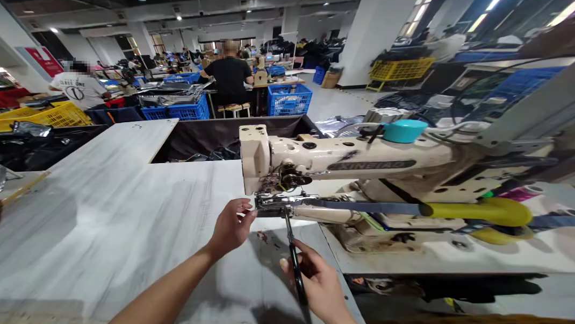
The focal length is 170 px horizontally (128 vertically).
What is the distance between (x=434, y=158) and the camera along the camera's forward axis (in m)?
0.318

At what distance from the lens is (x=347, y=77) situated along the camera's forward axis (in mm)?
4637

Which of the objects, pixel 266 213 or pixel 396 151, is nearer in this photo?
pixel 396 151

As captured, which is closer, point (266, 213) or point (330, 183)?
point (266, 213)

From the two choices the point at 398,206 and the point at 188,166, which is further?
the point at 188,166

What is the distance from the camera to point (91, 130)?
1042mm

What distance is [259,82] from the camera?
7.378 ft

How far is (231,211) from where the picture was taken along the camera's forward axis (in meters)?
0.325

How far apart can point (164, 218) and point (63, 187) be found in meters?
0.597

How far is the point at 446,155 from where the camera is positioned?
0.318 m

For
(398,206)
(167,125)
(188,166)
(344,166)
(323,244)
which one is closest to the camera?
(344,166)

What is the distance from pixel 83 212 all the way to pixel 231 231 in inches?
25.89

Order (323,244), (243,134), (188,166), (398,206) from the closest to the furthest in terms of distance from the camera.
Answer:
(243,134)
(398,206)
(323,244)
(188,166)

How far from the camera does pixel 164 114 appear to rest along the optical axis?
1.497 metres

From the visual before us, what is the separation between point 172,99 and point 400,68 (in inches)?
177.08

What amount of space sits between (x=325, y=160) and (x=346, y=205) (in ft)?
0.600

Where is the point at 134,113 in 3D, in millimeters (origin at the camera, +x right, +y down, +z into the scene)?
(-1629, -720, 1437)

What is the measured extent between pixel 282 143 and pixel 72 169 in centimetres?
115.8

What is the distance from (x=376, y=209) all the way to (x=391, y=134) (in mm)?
197

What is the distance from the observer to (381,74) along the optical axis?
4.405 m

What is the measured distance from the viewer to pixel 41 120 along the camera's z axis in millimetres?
1172

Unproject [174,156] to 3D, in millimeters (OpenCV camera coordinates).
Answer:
(-1233, -99, 1582)

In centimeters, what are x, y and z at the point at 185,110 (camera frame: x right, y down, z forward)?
(-104.2, -73.0, 154.9)
